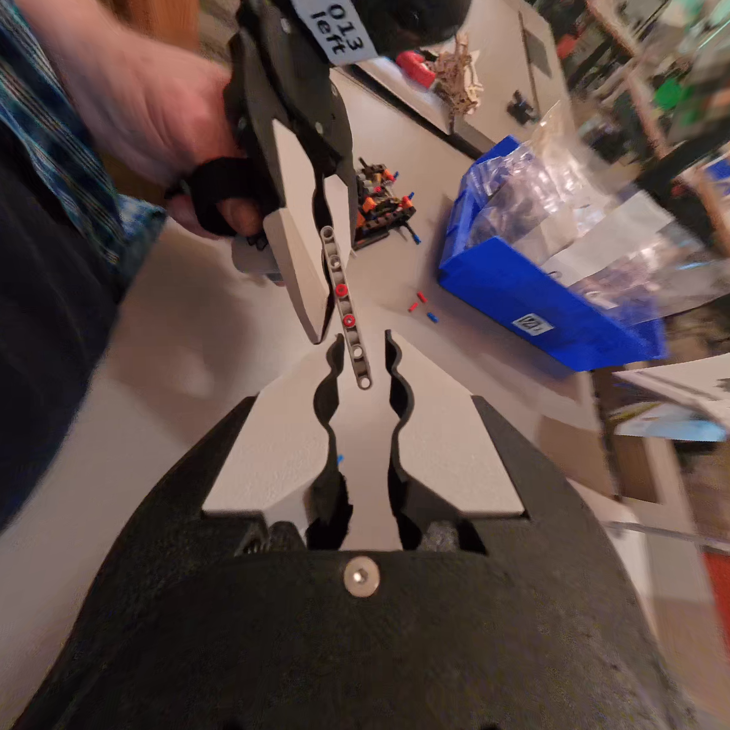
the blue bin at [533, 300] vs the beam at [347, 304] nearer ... the beam
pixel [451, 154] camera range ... 20.7 in
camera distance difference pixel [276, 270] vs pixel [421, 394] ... 2.7 in
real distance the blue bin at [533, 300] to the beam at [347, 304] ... 11.8 in
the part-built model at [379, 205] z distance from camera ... 13.9 in
